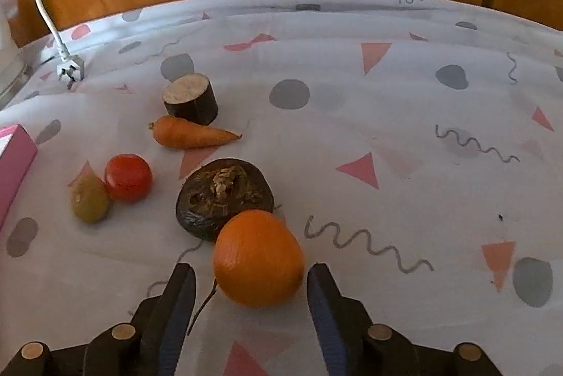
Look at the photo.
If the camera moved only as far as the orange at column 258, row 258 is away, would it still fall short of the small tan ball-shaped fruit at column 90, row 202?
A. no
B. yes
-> B.
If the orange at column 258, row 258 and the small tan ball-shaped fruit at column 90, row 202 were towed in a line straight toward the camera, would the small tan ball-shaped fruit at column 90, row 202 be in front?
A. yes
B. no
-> B.
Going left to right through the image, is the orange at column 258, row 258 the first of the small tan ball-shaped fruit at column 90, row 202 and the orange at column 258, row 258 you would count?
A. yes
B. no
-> B.
